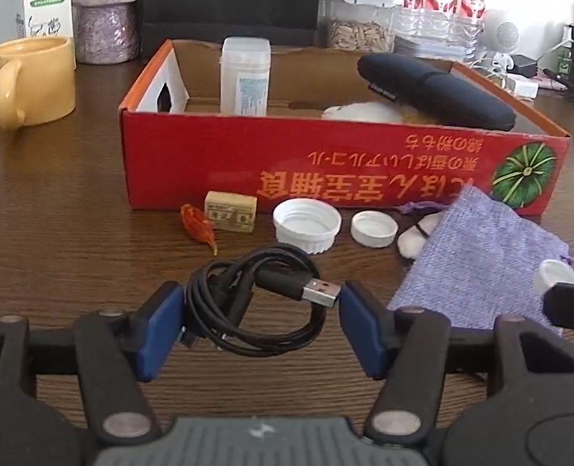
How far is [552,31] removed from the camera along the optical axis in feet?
2.542

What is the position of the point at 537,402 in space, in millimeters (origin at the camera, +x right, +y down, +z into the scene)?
(40, 28, 62)

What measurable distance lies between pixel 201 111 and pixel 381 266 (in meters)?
0.286

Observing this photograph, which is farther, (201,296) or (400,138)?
(400,138)

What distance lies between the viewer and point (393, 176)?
30.4 centimetres

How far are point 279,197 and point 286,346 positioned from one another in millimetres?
167

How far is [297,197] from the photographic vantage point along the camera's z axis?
30.6 cm

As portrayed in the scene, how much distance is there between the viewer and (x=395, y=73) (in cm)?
35.5

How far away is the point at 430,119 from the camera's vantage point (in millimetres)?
352

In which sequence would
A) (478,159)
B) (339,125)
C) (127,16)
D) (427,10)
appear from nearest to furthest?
(339,125)
(478,159)
(127,16)
(427,10)

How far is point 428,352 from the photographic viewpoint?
0.284ft

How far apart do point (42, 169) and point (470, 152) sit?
1.089 feet

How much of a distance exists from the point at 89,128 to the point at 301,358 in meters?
0.327

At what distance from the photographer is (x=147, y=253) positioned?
0.268 meters

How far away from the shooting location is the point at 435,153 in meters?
0.296

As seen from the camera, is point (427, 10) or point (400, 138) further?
point (427, 10)

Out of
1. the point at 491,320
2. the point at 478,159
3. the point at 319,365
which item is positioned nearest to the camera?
the point at 319,365

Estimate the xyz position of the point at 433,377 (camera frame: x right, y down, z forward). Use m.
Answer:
(0.026, 0.026, 0.077)

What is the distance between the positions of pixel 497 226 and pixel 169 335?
9.37 inches

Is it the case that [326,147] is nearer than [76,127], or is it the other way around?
[326,147]

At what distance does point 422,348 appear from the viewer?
0.088 meters

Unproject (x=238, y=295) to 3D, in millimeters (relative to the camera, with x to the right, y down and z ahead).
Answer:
(-17, 22, 156)

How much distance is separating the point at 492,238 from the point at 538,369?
0.204 meters
